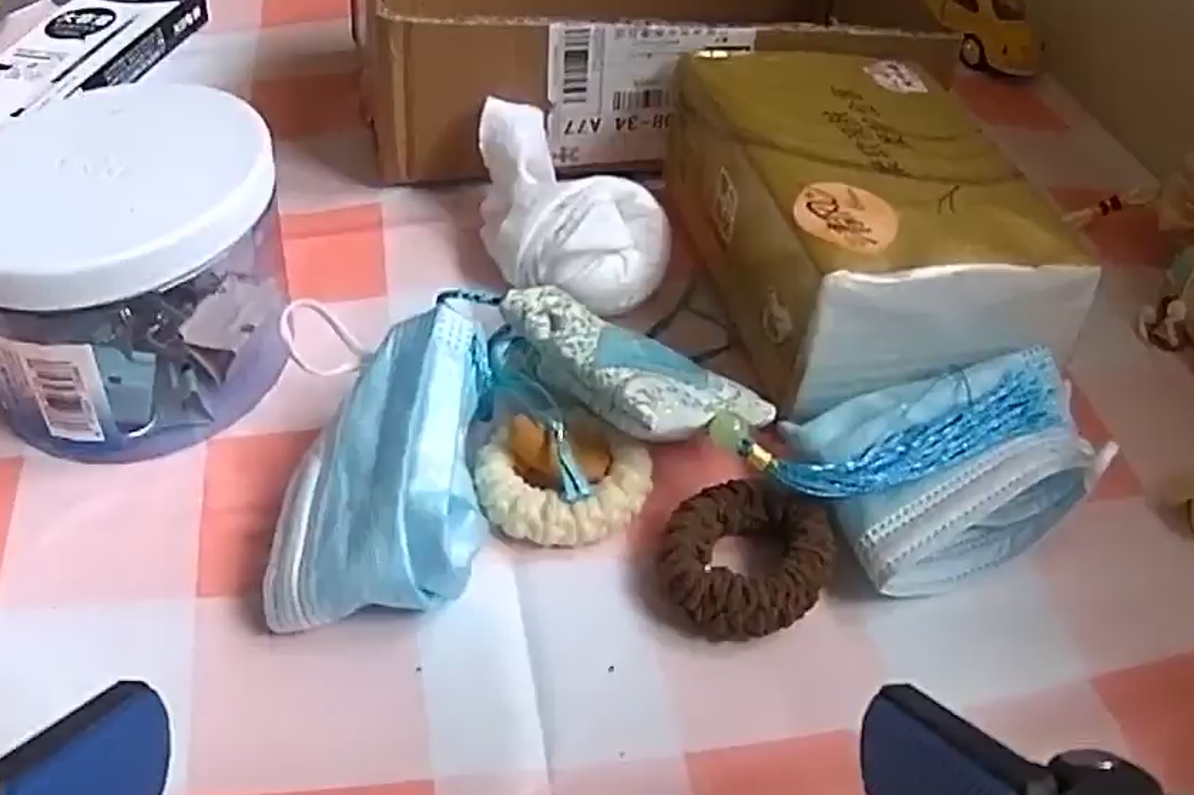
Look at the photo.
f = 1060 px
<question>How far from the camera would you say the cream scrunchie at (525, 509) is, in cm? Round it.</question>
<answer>26</answer>
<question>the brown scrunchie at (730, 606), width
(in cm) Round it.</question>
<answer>4</answer>
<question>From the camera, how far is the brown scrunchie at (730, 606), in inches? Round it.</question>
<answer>10</answer>
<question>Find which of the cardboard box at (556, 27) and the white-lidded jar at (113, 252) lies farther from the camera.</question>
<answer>cardboard box</answer>
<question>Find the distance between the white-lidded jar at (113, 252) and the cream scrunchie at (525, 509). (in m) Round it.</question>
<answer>0.12</answer>
